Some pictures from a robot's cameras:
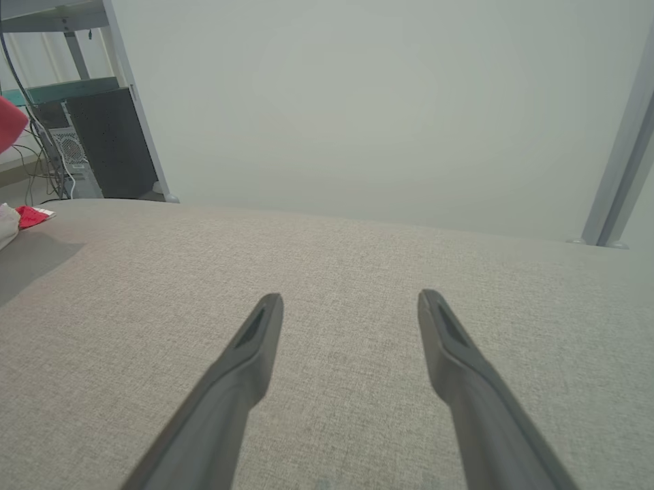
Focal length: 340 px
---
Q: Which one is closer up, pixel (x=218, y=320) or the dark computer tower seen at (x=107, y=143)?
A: Pixel (x=218, y=320)
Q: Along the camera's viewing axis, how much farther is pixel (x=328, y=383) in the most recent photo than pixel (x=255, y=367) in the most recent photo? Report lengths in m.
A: Approximately 0.102 meters
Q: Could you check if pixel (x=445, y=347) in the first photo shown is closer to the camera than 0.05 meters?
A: No
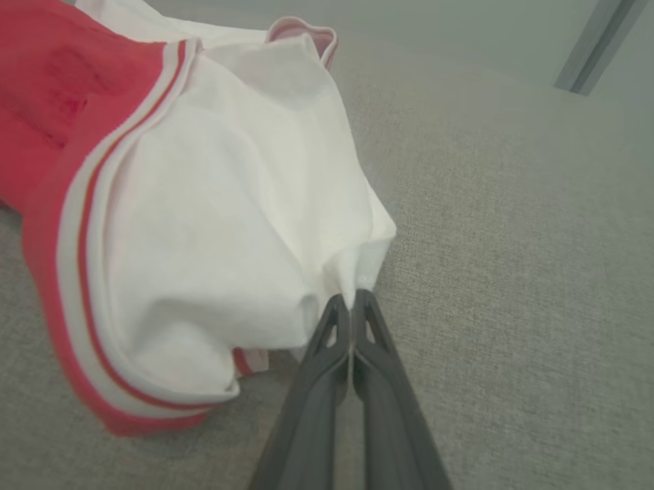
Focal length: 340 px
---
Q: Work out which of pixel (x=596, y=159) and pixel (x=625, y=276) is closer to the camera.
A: Pixel (x=625, y=276)
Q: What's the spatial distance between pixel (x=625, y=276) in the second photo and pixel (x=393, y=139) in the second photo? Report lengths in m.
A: Approximately 0.136 meters
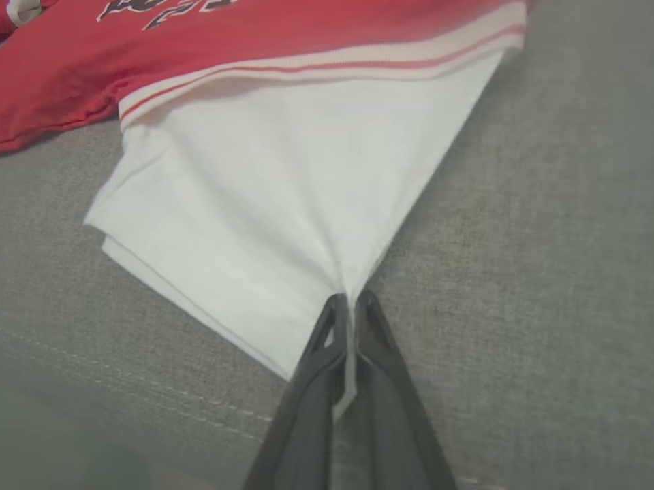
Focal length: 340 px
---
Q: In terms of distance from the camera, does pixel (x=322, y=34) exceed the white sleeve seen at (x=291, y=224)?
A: Yes
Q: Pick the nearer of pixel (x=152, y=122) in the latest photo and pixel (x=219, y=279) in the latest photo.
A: Pixel (x=219, y=279) in the latest photo
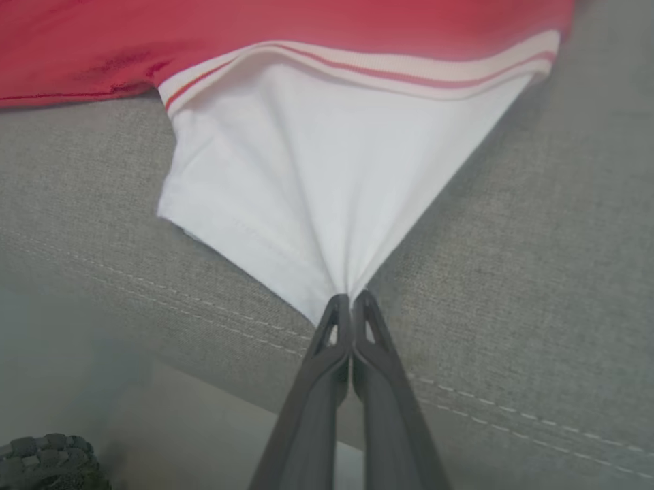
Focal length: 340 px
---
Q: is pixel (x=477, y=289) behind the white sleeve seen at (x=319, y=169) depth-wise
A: No
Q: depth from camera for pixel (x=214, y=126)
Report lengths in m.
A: Approximately 0.145 meters
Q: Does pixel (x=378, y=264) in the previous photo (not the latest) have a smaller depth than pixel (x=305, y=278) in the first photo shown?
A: Yes
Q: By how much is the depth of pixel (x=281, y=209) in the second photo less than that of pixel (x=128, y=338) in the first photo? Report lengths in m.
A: 0.118 meters
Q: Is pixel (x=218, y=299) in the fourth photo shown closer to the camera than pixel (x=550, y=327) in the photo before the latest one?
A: No
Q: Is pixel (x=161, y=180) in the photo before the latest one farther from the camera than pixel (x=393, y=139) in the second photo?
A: No
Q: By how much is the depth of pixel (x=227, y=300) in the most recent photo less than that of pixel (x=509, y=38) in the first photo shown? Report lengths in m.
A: 0.366 meters
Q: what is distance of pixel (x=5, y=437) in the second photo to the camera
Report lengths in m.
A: Approximately 0.096 meters
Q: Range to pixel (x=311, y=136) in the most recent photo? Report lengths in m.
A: Approximately 0.128 meters
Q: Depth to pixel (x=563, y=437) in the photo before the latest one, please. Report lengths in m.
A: Approximately 0.064 meters
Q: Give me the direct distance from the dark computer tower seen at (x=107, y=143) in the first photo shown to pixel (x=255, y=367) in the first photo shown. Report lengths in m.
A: Approximately 1.542 meters
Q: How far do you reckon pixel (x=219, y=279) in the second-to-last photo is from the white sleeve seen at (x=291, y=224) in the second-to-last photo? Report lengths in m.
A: Approximately 0.030 meters
